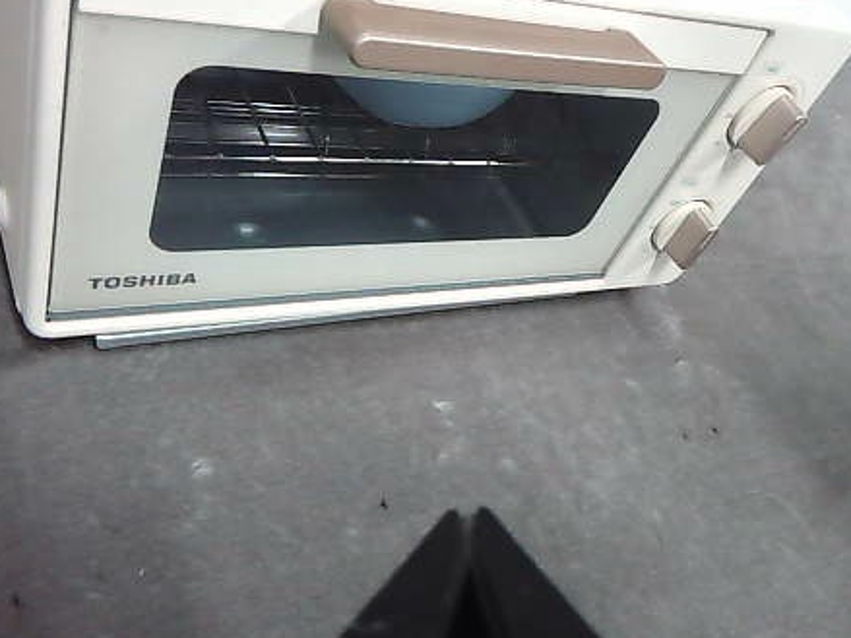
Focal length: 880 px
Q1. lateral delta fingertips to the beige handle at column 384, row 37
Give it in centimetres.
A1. 2.8 centimetres left

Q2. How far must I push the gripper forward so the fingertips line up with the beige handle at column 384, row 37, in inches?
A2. approximately 7.2 inches

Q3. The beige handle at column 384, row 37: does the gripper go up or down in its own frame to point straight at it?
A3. up

